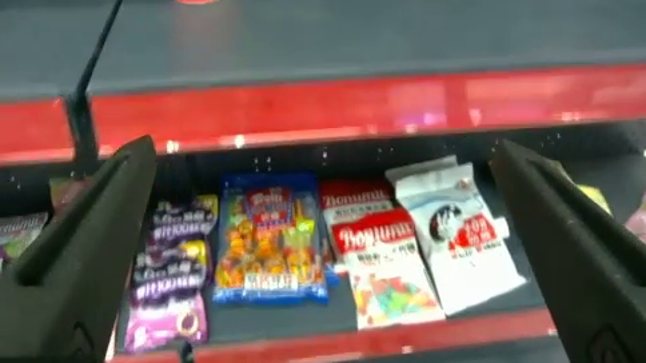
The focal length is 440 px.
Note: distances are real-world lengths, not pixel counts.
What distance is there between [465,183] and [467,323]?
0.222 m

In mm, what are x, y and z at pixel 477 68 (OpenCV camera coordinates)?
(108, -80, 315)

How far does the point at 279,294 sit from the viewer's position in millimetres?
607

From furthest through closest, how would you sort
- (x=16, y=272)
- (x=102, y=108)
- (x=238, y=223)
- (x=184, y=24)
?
(x=238, y=223)
(x=184, y=24)
(x=102, y=108)
(x=16, y=272)

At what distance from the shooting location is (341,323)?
2.002 ft

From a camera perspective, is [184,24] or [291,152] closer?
[184,24]

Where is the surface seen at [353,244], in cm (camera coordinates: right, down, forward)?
(4.3, 9.4, 65.6)

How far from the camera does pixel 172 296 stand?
60.6 cm

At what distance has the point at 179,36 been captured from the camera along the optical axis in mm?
338

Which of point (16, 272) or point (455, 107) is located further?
point (455, 107)

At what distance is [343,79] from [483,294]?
471mm

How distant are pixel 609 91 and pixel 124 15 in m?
0.389

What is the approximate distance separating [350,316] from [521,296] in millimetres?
256

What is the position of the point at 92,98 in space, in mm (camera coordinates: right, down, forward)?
(-154, -56, 282)

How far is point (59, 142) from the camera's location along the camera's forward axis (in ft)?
0.943

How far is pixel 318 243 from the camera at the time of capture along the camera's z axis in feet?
2.177

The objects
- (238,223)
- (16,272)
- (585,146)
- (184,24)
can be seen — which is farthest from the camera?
(585,146)

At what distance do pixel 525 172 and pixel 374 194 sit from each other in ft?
2.094

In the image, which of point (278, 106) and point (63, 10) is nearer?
point (278, 106)

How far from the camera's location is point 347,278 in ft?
2.138

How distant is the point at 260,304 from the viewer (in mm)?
615

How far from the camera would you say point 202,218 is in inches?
27.34

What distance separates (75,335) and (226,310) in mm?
562
